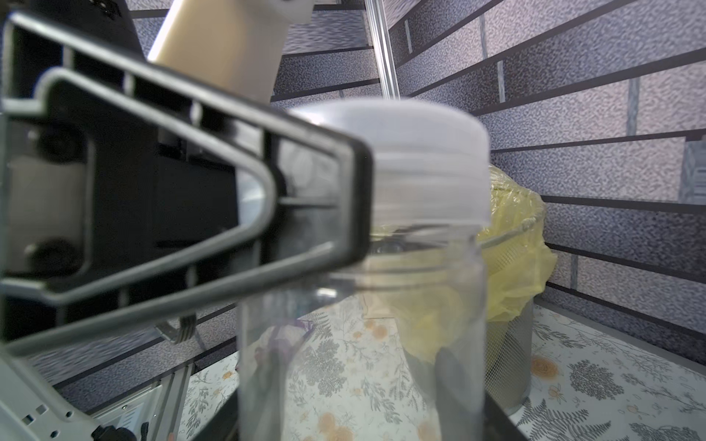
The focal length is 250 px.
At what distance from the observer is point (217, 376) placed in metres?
0.56

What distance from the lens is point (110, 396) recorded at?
55.7cm

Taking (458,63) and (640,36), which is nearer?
(640,36)

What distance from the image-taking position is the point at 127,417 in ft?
1.69

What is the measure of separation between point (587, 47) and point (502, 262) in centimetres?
36.1

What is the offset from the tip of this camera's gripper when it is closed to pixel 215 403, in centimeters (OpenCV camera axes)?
(-28.5, 29.0, 40.2)

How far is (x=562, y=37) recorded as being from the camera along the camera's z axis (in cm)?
38.9

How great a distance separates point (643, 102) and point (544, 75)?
13.7 cm

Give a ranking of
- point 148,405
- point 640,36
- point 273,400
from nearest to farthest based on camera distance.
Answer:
1. point 273,400
2. point 640,36
3. point 148,405

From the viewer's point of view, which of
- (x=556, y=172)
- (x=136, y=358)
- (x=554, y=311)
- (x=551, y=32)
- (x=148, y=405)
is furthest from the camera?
(x=136, y=358)

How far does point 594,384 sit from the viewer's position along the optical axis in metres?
0.36

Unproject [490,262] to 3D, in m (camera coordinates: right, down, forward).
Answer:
(0.140, 0.039, 0.258)

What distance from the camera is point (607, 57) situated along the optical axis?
354 mm

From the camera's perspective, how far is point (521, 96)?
46.5cm

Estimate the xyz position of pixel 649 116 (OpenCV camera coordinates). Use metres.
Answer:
(0.403, -0.137, 0.339)

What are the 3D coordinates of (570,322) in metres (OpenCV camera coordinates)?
(0.398, 0.174, 0.458)

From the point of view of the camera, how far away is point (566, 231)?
0.47 metres

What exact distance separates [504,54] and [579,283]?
43.5cm

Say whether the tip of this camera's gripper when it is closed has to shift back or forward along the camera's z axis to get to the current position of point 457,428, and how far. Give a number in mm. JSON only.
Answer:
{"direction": "back", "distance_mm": 35}

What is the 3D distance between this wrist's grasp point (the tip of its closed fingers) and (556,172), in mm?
533

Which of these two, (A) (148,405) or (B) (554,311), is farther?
(A) (148,405)

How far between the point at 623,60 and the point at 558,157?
14.4cm

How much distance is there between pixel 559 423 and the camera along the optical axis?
32.6 centimetres

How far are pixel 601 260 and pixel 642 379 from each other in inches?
6.82

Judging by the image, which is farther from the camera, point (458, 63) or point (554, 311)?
point (458, 63)

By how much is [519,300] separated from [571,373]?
0.25 m

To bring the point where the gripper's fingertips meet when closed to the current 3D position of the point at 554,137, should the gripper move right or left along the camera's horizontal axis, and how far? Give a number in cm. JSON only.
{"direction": "right", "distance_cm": 35.3}
